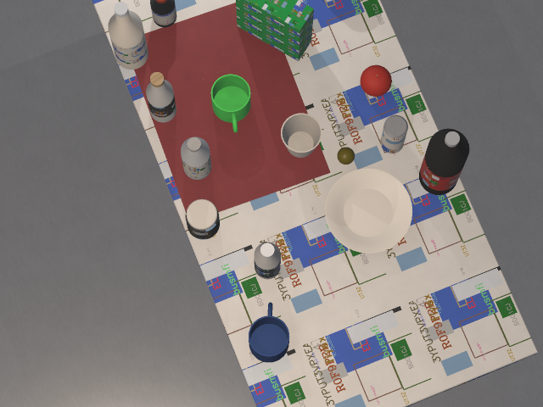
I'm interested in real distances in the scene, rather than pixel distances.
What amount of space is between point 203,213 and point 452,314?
0.596m

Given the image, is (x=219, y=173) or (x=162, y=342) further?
(x=162, y=342)

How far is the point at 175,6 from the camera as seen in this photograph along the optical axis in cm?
391.1

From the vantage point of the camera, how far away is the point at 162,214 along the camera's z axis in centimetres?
466.7

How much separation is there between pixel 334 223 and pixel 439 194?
0.246 meters

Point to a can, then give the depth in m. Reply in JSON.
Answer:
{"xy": [394, 134], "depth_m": 3.772}

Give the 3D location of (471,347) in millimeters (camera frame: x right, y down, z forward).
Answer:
(440, 317, 3795)

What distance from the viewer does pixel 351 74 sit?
12.944 feet

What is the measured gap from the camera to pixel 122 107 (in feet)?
15.549

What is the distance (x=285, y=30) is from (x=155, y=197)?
1.013 metres

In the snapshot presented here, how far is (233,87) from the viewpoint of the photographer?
3932 mm

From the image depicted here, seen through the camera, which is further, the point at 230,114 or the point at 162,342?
the point at 162,342

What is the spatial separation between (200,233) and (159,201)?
2.967 ft

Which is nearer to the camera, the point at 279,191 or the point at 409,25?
the point at 279,191

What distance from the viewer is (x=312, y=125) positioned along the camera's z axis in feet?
12.642

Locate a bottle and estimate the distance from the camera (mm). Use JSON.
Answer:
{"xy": [267, 260], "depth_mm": 3692}

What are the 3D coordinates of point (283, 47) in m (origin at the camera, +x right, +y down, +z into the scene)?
(0.028, -0.356, 3.915)

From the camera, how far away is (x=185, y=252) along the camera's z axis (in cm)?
464.2

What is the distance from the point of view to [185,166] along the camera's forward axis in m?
3.813
